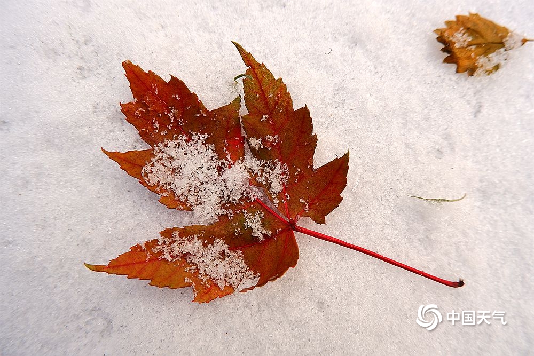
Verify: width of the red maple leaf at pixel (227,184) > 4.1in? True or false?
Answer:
False
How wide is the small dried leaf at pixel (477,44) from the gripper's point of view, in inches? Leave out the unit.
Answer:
0.7
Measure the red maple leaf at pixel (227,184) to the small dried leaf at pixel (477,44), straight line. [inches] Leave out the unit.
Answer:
3.2
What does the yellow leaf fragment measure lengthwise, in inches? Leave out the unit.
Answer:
0.6
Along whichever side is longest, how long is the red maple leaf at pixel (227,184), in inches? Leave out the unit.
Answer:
3.9
